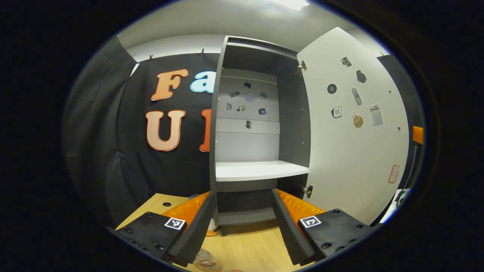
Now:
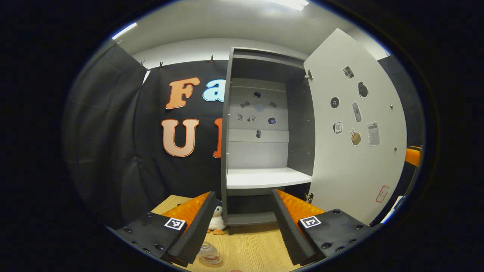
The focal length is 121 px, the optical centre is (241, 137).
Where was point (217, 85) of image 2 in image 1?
[206, 77]
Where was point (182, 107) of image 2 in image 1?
[168, 99]
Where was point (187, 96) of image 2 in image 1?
[174, 87]
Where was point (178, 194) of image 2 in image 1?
[163, 192]
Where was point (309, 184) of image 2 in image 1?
[306, 175]
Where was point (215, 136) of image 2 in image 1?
[202, 128]
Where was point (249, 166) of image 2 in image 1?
[238, 159]
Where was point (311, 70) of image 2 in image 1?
[304, 60]
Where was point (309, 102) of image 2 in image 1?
[302, 90]
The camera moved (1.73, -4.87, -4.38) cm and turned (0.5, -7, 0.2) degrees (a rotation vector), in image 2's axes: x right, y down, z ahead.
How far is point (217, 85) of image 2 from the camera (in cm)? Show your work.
In image 1: (206, 77)
Lens distortion: too large to triangulate
Estimated depth: about 86.1 cm
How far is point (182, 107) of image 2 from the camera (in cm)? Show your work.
In image 1: (168, 99)
Lens distortion: too large to triangulate
Estimated depth: about 81.3 cm
